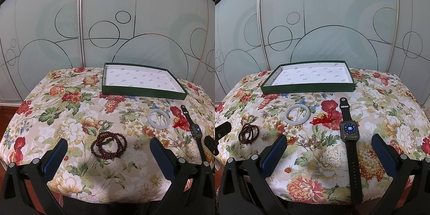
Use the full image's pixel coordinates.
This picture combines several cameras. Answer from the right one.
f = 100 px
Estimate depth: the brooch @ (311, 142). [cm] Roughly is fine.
about 21 centimeters
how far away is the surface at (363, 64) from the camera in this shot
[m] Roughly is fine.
about 0.48 meters
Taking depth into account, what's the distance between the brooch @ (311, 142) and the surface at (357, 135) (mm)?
about 97 millimeters
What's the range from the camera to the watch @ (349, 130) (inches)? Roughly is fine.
about 8 inches
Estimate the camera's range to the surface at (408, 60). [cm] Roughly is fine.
about 42 centimeters
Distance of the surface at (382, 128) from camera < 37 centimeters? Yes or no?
yes
